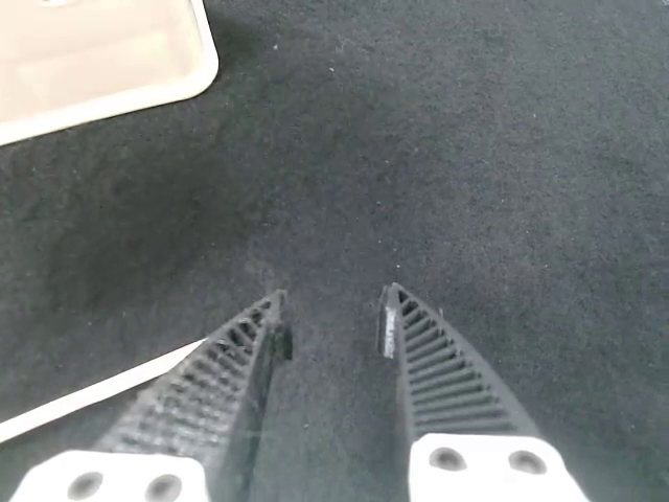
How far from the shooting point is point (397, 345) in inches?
4.61

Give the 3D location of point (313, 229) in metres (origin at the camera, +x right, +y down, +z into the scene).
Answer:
(-0.006, -0.006, 0.189)

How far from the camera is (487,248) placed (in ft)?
0.61

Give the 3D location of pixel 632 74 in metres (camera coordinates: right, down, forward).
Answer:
(0.136, -0.076, 0.213)

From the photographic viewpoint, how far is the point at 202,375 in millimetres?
93

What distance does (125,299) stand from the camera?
0.594ft

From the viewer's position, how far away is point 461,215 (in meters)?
0.19

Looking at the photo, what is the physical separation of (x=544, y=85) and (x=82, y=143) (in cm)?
20.4

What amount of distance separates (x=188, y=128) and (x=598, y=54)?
188 millimetres

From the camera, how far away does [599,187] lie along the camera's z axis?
7.61 inches

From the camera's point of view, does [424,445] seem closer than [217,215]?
Yes

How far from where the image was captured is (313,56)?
220 mm

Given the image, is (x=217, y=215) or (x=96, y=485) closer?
(x=96, y=485)

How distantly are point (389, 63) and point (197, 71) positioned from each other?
0.09m

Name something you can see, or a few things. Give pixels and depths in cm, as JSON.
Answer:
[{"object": "chopstick", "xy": [95, 392], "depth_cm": 16.8}]

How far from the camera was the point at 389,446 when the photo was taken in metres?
0.16

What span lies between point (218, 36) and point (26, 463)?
0.629ft

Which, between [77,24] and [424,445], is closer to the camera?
[424,445]
